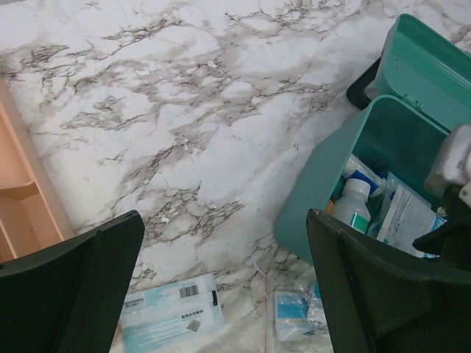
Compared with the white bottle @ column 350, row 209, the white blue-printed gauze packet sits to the left in the photo.
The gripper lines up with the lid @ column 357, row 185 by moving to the right.
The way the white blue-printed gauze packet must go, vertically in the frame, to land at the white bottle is up.
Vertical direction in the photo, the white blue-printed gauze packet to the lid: up.
